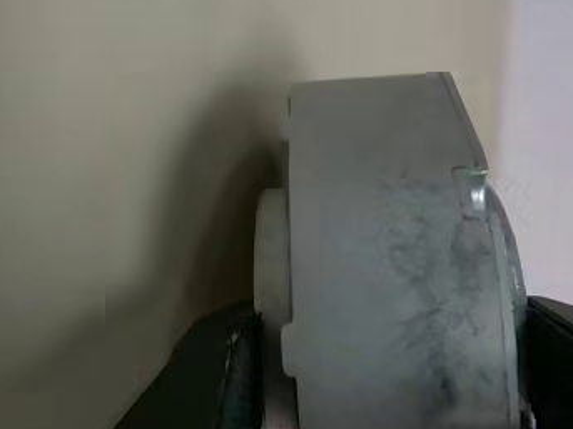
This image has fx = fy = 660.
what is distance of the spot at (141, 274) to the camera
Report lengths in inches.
about 3.8 in

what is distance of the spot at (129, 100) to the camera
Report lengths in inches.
about 3.7 in

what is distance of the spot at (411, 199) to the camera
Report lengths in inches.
about 3.5 in

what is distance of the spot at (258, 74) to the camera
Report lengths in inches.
about 5.0 in

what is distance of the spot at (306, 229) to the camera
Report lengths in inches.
about 3.5 in

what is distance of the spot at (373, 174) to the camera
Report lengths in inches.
about 3.7 in

